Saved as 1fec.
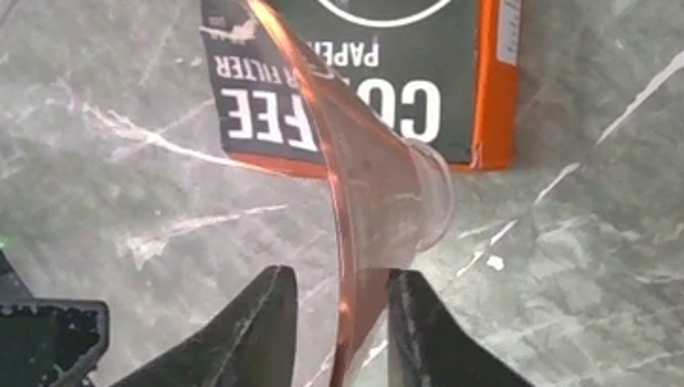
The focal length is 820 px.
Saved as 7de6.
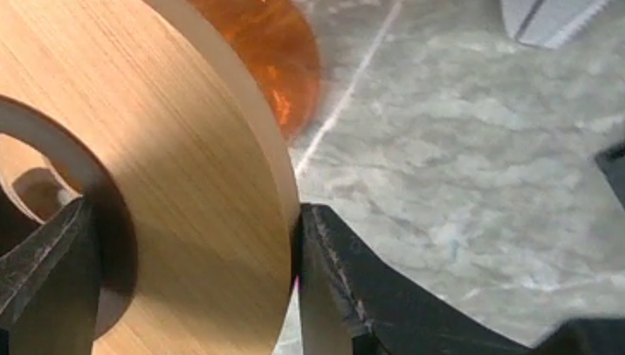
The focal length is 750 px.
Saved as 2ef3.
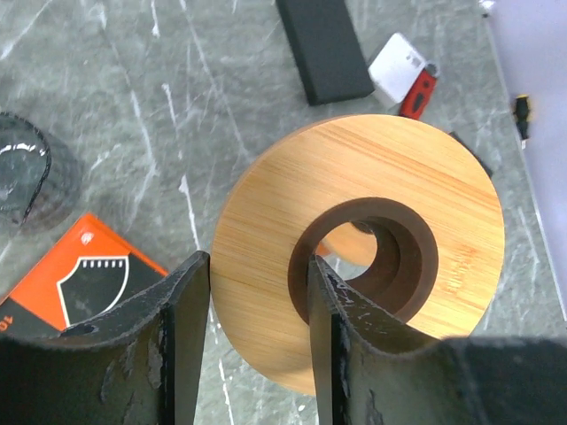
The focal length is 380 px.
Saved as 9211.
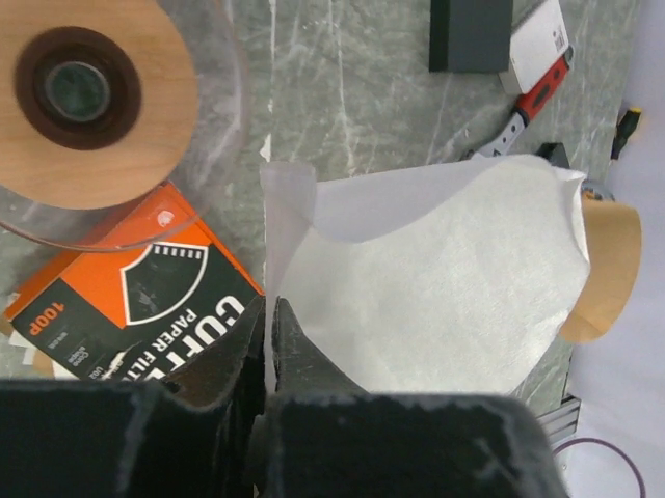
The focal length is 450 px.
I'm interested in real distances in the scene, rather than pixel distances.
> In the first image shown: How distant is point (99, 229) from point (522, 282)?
0.248 m
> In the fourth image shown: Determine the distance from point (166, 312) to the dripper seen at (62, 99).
About 0.158 m.
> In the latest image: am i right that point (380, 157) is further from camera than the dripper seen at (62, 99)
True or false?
true
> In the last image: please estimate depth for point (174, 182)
Close to 0.347 m.
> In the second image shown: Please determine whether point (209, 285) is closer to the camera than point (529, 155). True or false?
true
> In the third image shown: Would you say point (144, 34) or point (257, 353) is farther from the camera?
Point (144, 34) is deeper.
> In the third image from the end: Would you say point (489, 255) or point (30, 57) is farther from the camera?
The more distant is point (489, 255).
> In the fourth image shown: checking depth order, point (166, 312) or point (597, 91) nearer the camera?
It's point (166, 312).
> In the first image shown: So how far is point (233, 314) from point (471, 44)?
About 0.249 m.
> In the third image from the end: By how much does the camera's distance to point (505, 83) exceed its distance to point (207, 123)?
Just about 0.186 m.
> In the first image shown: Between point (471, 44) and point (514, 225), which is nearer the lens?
I'd say point (471, 44).
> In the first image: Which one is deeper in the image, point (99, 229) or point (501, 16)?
The farther one is point (501, 16).
